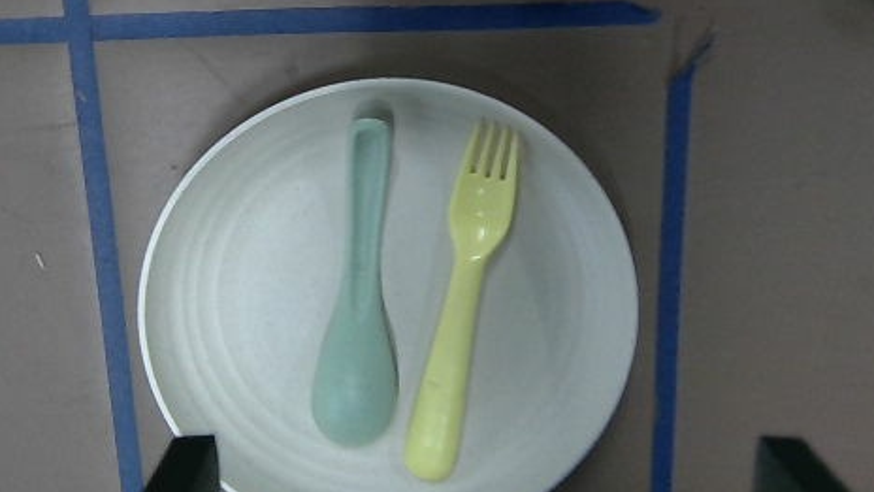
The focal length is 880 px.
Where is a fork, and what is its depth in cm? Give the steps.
Location: (479, 208)
Opposite edges: (427, 479), (498, 125)
Size in the image = √((498 − 427)² + (479 − 125)²) = 361 px
Real size ≈ 16.0 cm
Depth = focal length × real size ÷ size in the image = 880 × 16.0 ÷ 361 = 39.0 cm
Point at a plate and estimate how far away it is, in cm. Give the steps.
Location: (242, 264)
Opposite edges: (140, 312), (635, 312)
Size in the image = 635 − 140 = 495 px
Real size ≈ 20.7 cm
Depth = focal length × real size ÷ size in the image = 880 × 20.7 ÷ 495 = 36.8 cm
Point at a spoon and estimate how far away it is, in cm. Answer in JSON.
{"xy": [355, 396], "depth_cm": 38.9}
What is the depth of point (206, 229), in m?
0.36
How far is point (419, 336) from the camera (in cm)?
38.7
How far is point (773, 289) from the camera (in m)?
0.39
